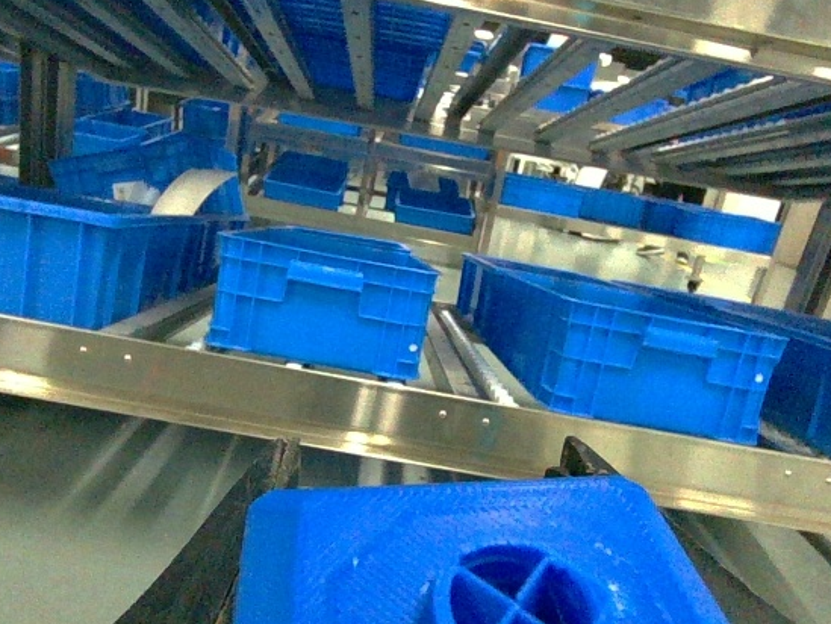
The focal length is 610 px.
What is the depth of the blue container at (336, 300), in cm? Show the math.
Physical span: about 28.9 cm
Edge pixels: (218, 279), (425, 317)
Span in the image = sqrt((425 - 218)^2 + (317 - 279)^2) = 210 px
Distance = focal length * physical span / span in the image = 610 * 28.9 / 210 = 83.9 cm
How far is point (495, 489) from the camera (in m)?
0.069
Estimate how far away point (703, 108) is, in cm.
102.8
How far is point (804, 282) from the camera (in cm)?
154.4
